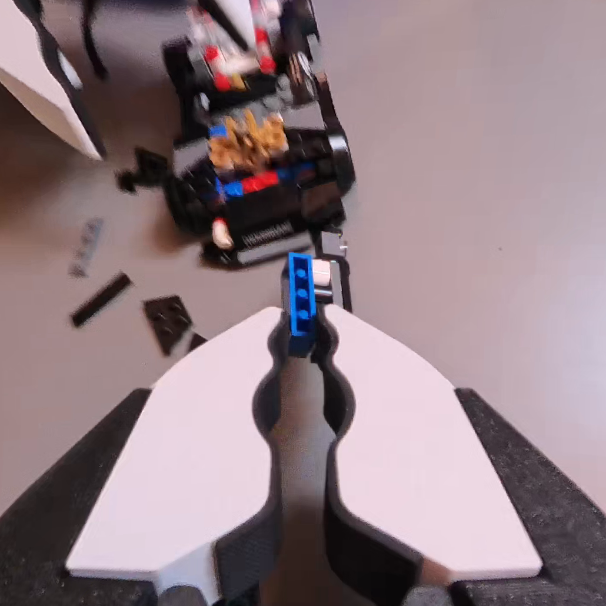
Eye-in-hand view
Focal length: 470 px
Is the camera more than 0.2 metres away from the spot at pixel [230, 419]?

No

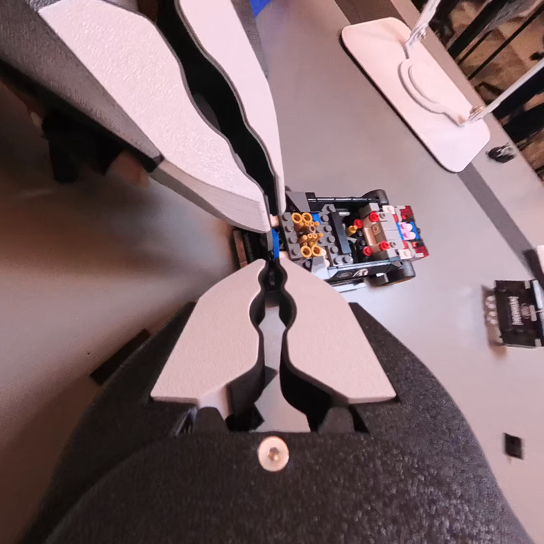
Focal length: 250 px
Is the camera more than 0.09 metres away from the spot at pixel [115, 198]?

Yes

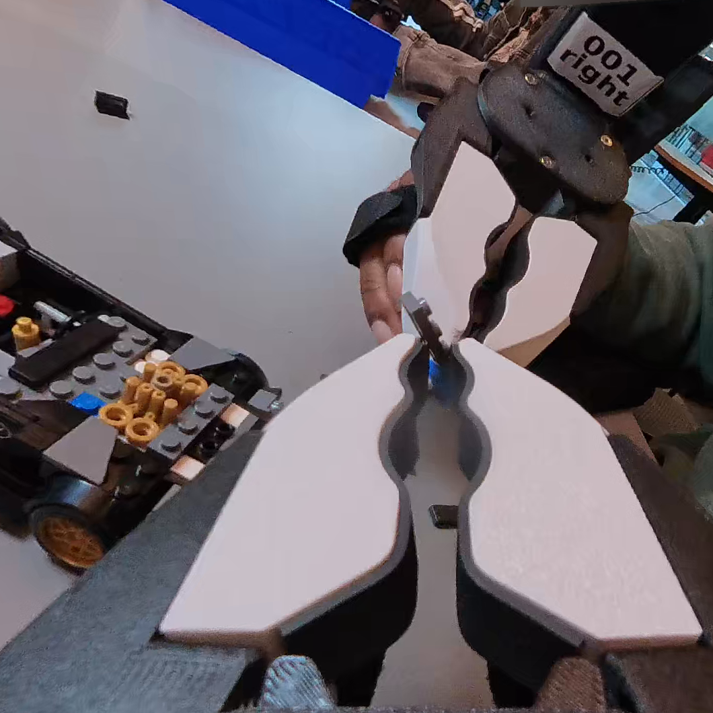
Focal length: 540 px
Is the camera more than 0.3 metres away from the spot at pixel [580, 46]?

No

